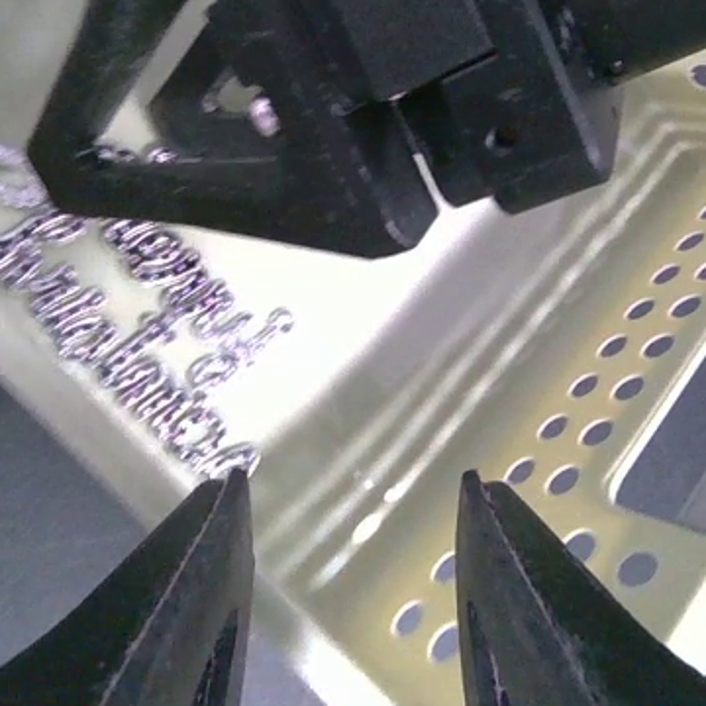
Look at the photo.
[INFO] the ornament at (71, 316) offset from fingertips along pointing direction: 76mm.
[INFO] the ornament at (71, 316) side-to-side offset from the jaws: 65mm left.
